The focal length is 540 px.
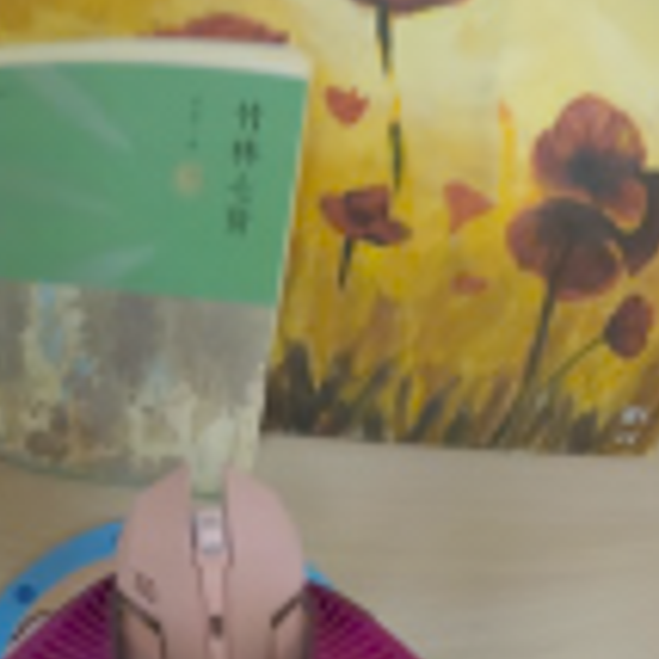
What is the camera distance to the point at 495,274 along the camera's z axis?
29.8 centimetres

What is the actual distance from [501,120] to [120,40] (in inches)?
7.63

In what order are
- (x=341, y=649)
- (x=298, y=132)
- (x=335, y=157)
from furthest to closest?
(x=335, y=157) > (x=298, y=132) > (x=341, y=649)

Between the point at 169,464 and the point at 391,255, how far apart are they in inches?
6.72

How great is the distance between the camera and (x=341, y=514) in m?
0.314

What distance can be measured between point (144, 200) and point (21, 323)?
0.096m

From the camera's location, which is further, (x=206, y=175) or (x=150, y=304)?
(x=150, y=304)

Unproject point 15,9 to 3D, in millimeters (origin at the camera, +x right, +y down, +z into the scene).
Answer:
(-145, -170, 203)

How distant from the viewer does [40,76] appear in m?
0.188

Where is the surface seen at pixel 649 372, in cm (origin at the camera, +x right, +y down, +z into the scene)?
(24.1, 2.5, 34.2)

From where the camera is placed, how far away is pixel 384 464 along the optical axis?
0.348m

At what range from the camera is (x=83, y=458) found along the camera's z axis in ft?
0.935

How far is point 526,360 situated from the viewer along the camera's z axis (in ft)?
1.078

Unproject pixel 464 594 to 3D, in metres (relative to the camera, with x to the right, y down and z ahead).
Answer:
(0.088, 0.152, 0.287)

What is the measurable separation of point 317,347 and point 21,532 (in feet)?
0.674

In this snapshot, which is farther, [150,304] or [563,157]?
[563,157]

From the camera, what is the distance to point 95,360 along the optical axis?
0.840 ft

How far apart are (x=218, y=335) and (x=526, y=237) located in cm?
17.8

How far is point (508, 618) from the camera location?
278 mm

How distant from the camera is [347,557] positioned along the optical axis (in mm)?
293

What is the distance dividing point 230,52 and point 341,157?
0.077 m

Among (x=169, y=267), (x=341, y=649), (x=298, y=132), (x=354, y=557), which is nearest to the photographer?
(x=341, y=649)

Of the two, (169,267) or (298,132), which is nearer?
(298,132)
